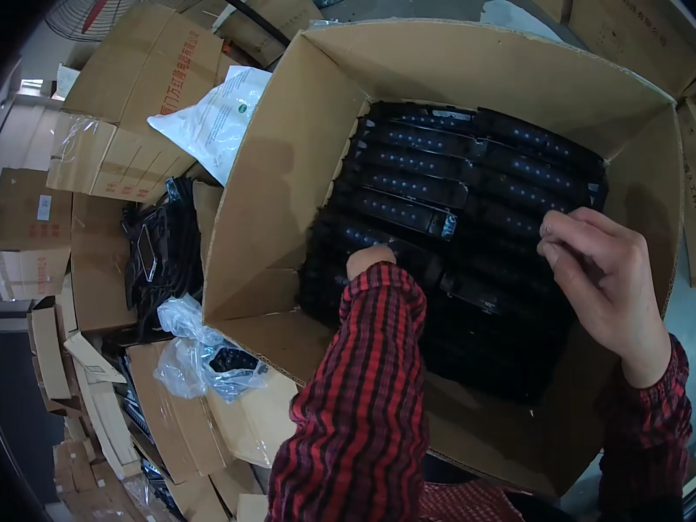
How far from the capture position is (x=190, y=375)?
25.85 inches

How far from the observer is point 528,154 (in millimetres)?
379

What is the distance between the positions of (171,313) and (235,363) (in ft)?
0.759

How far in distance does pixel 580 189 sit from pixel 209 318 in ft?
2.253

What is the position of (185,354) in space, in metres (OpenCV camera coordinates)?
(-0.509, 0.285, 0.683)

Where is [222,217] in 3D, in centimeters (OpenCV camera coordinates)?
(-18.1, -6.2, 35.3)

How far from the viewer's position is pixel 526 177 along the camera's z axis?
0.388 meters

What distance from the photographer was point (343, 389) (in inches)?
6.87

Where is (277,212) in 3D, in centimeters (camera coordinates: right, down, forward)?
(-12.0, -8.2, 44.2)

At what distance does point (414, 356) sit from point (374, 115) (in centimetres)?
51.8

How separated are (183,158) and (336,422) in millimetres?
661

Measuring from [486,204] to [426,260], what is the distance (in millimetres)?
160

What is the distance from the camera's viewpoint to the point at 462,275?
426mm

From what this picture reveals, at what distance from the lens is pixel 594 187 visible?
0.319 m

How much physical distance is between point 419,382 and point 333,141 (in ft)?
1.515

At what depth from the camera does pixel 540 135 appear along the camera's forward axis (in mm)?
360

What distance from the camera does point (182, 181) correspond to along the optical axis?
0.544 m

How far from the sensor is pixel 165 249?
1.683 ft
